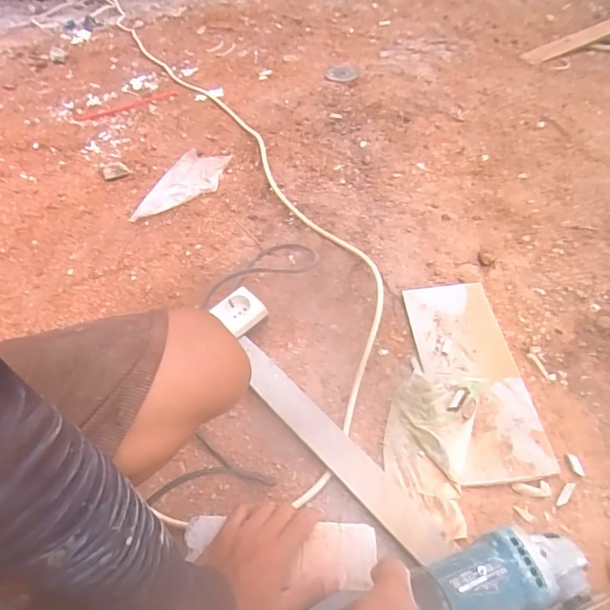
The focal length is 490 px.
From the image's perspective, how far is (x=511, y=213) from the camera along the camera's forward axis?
34.44 inches

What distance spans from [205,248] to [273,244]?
12.5 cm

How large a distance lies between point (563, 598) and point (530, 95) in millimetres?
1066

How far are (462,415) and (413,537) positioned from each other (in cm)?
17.0

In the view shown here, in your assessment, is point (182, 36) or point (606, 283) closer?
point (606, 283)

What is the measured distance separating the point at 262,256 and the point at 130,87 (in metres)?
0.832

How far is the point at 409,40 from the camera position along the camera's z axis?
1349 mm

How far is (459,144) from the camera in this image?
101.7cm

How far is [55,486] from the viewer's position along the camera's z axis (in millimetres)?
283

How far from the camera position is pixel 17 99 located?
1.372 m

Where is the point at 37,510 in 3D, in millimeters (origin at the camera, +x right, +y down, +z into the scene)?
(-151, 115, 276)

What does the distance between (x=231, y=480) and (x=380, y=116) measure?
836mm

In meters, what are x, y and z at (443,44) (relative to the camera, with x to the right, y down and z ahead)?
(0.366, -0.688, 1.298)

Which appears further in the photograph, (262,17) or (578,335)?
(262,17)

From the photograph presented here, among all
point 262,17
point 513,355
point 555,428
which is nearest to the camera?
point 555,428

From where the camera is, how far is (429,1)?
144.1cm

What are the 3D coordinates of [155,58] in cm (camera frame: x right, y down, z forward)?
(-44.9, -74.0, 147.4)

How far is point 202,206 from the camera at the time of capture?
0.951m

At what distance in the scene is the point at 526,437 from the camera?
0.618 metres

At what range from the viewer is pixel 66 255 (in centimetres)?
89.8

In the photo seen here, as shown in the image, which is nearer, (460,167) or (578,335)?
(578,335)

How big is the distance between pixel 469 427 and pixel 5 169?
1.136 meters

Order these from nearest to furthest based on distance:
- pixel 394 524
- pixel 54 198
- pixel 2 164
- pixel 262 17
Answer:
pixel 394 524, pixel 54 198, pixel 2 164, pixel 262 17
